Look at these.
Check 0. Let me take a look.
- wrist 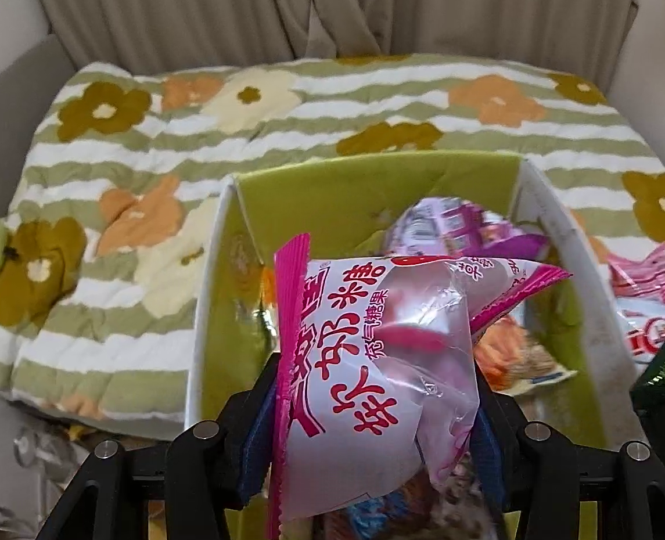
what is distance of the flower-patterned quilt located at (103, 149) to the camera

740 mm

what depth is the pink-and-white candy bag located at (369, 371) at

86 mm

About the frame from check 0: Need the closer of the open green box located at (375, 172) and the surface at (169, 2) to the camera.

the open green box located at (375, 172)

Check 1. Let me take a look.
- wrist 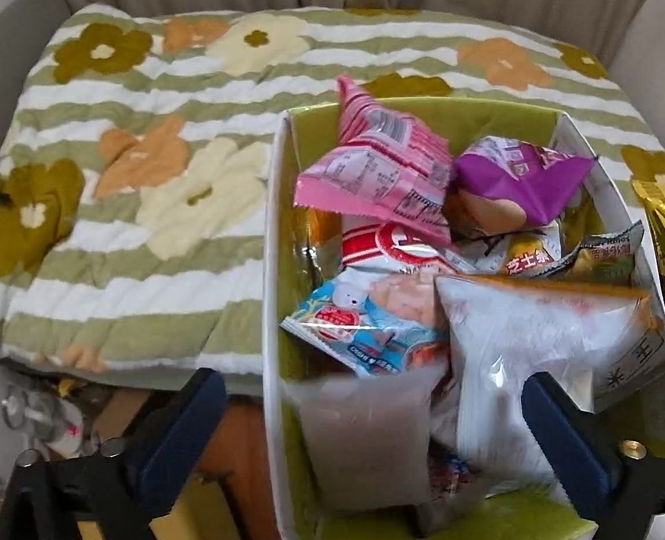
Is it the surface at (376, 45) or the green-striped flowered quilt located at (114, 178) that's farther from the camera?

the surface at (376, 45)

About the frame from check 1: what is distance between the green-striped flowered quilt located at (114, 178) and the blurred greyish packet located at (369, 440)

685 mm

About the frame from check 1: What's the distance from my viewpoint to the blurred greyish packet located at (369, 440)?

163 mm

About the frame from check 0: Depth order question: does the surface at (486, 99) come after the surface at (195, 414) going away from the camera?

yes

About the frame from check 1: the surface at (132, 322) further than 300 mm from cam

yes

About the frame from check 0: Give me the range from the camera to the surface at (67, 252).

605 mm

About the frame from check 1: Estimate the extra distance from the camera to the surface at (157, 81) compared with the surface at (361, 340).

554 mm

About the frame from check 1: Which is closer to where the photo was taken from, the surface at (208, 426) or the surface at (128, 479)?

the surface at (128, 479)

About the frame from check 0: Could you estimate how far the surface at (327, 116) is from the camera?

855 mm

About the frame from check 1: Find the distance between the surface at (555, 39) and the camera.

1011 mm

